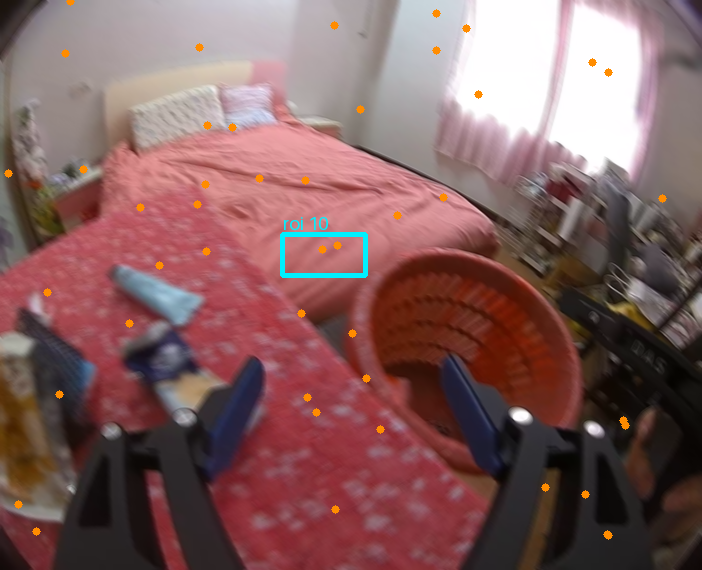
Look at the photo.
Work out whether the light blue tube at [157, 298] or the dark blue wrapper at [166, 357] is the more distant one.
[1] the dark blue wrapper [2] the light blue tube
2
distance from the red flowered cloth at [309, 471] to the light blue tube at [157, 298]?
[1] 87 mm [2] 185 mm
2
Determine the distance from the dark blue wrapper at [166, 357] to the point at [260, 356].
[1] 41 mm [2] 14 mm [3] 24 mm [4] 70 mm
4
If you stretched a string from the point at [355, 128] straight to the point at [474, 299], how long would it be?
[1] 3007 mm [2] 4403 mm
1
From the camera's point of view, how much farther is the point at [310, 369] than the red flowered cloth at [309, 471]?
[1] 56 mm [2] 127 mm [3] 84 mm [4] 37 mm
1
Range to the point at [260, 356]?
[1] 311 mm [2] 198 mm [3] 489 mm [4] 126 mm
2
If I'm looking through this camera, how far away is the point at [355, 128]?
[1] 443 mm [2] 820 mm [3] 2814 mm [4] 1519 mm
3
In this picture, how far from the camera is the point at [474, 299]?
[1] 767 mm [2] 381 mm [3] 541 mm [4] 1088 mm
2
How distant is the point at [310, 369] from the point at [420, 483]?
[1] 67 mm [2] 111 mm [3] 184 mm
2
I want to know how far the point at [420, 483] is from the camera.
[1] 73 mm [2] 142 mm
2
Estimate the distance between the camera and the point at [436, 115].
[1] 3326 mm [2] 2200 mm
2
